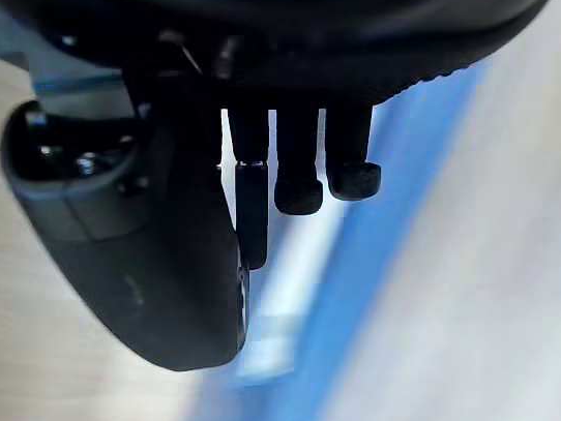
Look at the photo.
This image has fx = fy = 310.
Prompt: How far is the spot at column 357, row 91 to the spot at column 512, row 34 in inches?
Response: 1.2

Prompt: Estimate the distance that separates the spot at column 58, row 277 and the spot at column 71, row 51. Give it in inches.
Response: 15.0

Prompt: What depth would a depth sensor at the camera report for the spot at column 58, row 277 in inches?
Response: 13.6

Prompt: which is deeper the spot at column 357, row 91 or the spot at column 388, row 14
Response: spot at column 357, row 91

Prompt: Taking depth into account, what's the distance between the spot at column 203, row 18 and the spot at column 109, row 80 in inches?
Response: 0.7

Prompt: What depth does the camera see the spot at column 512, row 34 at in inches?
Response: 2.4

